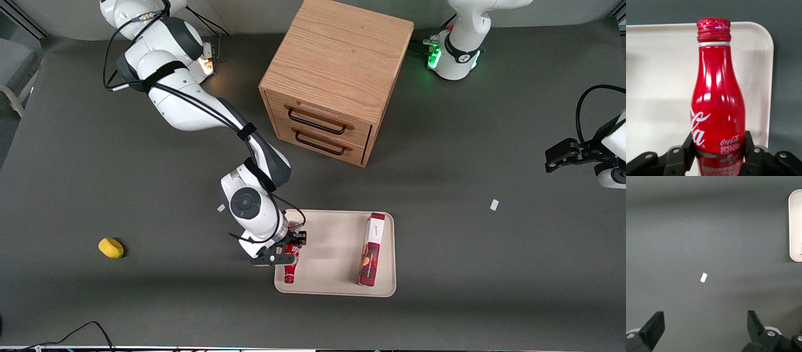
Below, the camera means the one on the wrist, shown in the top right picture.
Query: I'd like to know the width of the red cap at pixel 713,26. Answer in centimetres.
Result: 2.3 centimetres.
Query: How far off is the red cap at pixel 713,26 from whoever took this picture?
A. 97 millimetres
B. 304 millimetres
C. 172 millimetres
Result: A
